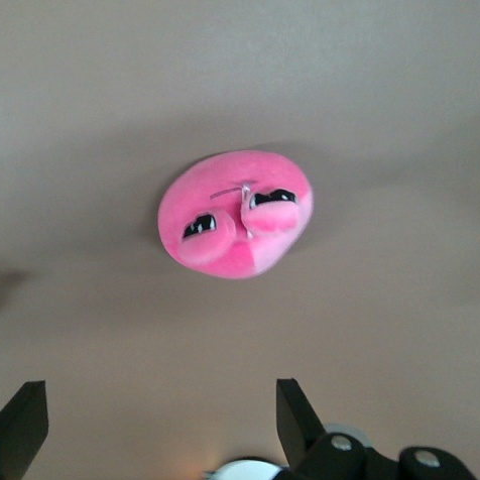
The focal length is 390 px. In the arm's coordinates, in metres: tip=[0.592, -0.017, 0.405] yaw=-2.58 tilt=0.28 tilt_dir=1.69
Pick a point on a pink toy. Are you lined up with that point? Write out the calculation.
Pink toy: pixel (233, 214)
Where the gripper would land: (204, 216)
Gap right in the picture ≈ 0.029 m
Gap up in the picture ≈ 0.001 m
Picture right, in the arm's axes = (cos(yaw), sin(yaw)) = (cos(-2.58), sin(-2.58)) = (-0.846, -0.533)
Picture up, in the arm's axes = (-sin(yaw), cos(yaw)) = (0.533, -0.846)
Move = gap right × picture right + gap up × picture up = 0.029 × (-0.846, -0.533) + 0.001 × (0.533, -0.846) = (-0.024, -0.016) m
New position = tip + move = (0.592, -0.017) + (-0.024, -0.016) = (0.568, -0.033) m
Distance to move = √((-0.024)² + (-0.016)²) = 0.029 m
Lined up (within 0.02 m)? 0.029 ≥ 0.02, so no
